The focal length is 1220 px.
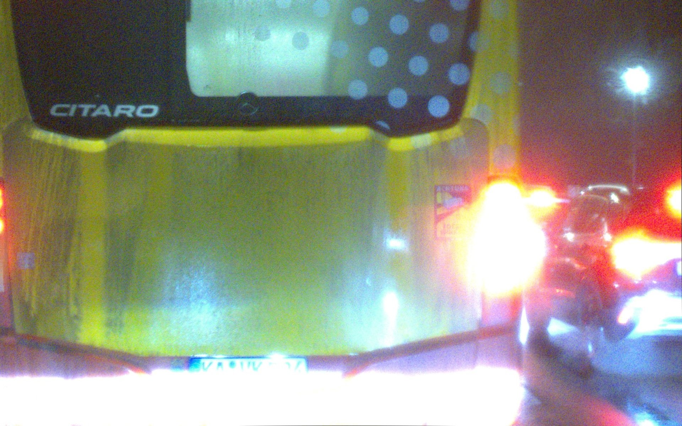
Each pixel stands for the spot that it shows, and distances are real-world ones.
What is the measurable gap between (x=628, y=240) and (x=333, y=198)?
564 centimetres

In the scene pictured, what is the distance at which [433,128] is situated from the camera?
17.6 ft

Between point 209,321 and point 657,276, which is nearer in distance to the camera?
point 209,321

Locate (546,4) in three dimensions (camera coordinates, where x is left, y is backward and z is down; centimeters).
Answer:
(-92, -540, -90)

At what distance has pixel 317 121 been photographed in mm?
5347

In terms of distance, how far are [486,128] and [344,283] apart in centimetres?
93

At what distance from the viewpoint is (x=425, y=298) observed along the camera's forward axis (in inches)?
212

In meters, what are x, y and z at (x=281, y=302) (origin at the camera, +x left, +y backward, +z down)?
(0.25, -5.36, 0.41)

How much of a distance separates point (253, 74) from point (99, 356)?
141 centimetres

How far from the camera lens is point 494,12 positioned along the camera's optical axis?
5384 millimetres

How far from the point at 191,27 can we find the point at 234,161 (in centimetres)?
61

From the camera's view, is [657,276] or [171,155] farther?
[657,276]

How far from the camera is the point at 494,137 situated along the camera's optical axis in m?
5.40

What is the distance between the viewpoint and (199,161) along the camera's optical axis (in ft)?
17.6

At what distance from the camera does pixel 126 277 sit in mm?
5363

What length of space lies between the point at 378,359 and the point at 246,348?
586 millimetres

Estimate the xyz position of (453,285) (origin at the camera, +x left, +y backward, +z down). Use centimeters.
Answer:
(-51, -538, 34)

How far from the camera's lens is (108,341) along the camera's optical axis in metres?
5.37

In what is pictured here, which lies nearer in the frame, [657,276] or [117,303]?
[117,303]

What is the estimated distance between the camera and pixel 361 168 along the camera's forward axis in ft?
17.7

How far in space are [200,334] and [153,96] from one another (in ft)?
3.49
